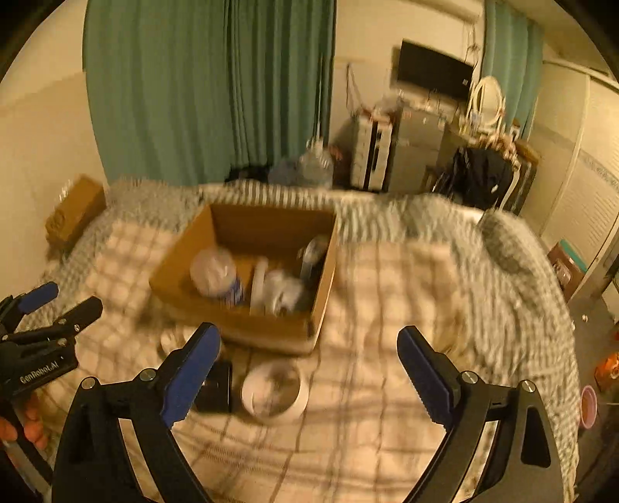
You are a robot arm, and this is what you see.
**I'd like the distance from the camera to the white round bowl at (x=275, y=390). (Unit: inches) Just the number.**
10

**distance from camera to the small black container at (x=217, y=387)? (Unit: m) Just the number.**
0.25

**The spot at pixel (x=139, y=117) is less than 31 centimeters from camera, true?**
No

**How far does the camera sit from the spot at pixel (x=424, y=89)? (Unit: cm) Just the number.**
154

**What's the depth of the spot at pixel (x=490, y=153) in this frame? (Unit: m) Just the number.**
0.96

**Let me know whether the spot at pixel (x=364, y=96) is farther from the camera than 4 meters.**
No

